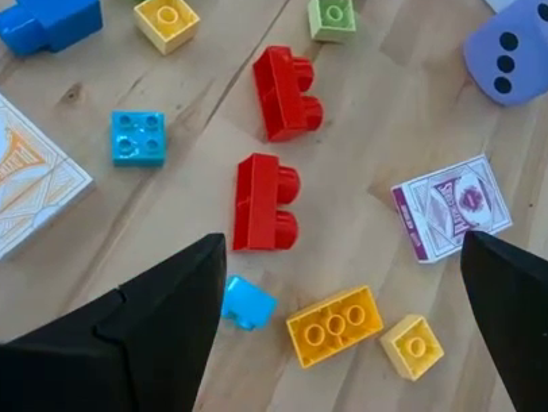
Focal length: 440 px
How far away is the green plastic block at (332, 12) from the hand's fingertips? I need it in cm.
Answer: Around 28.9 centimeters, I'd say.
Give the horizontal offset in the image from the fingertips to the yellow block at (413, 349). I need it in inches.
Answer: Should be 2.6 inches right.
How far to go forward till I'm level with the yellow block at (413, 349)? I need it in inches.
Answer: Still 6.1 inches.
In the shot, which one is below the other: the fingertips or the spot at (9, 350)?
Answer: The spot at (9, 350) appears below the fingertips in the shot.
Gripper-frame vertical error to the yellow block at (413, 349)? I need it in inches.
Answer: The gripper should go 6.7 inches down.
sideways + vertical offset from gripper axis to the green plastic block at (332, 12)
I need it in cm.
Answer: You'd move 0.9 centimeters right and 5.7 centimeters up.
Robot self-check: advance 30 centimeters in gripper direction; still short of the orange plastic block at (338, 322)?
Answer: no
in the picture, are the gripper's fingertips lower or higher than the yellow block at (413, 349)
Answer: The gripper's fingertips are higher in the picture.
